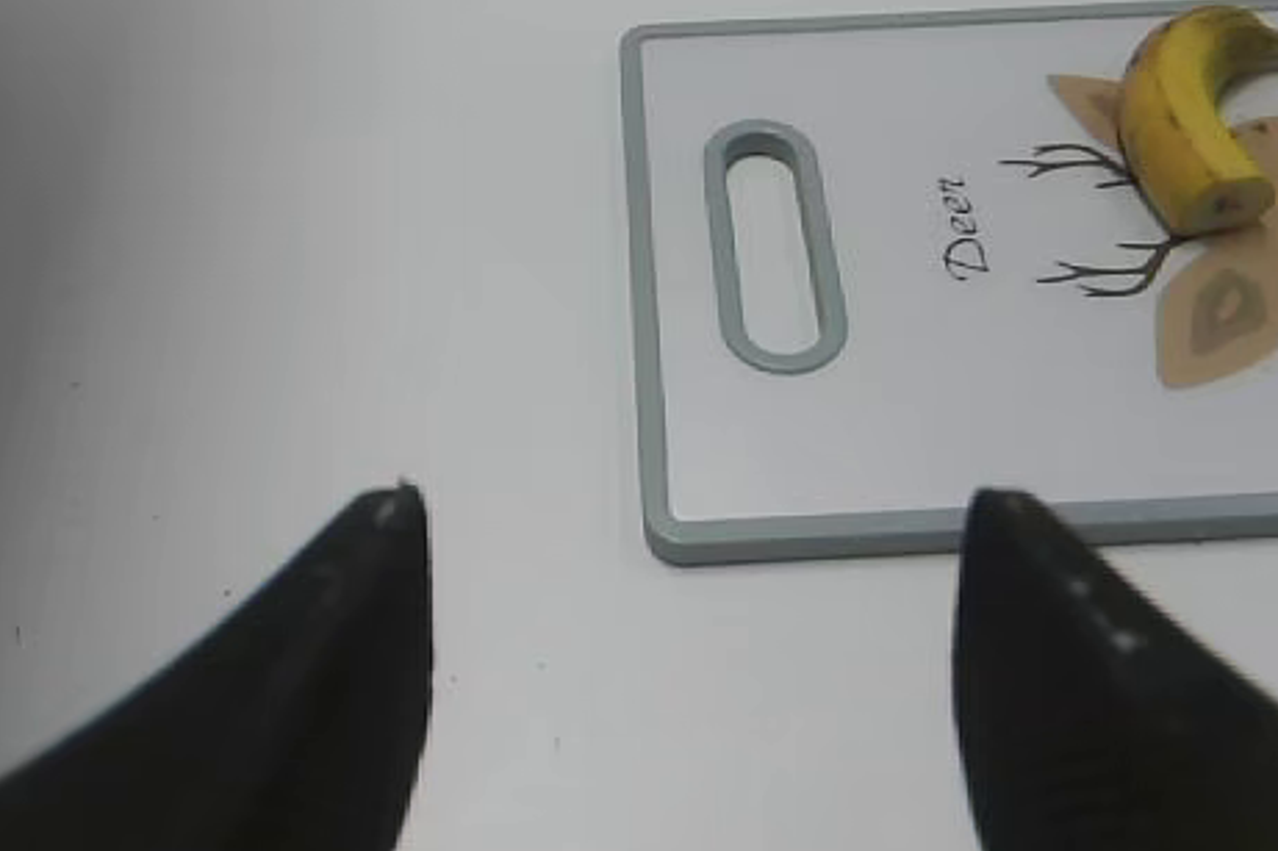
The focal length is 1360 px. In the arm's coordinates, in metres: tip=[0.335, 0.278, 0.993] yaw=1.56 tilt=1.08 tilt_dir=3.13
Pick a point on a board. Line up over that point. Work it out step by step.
Board: at (882, 442)
Where the gripper would land: below the picture
Error right in the picture ~ 0.066 m
Error up in the picture ~ 0.165 m
Picture right, in the arm's axes = (cos(yaw), sin(yaw)) = (cos(1.56), sin(1.56)) = (0.011, 1.000)
Picture up, in the arm's axes = (-sin(yaw), cos(yaw)) = (-1.000, 0.011)
Move = error right * picture right + error up * picture up = 0.066 * (0.011, 1.000) + 0.165 * (-1.000, 0.011) = (-0.164, 0.068) m
New position = tip + move = (0.335, 0.278) + (-0.164, 0.068) = (0.171, 0.346) m
Length of the move = sqrt((-0.164)**2 + 0.068**2) = 0.178 m
Lined up already (within 0.02 m)? 0.178 >= 0.02, so no
